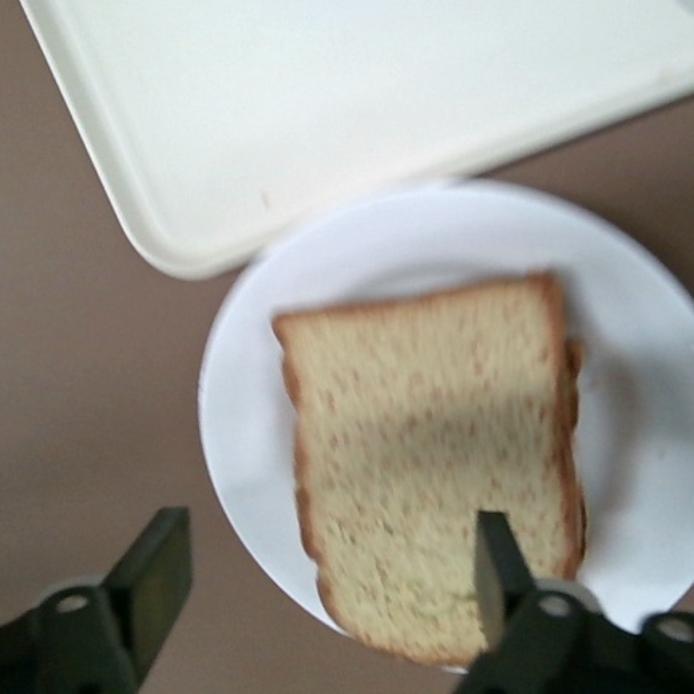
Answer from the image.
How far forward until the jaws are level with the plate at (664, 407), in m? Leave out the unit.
0.082
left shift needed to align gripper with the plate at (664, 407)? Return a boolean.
false
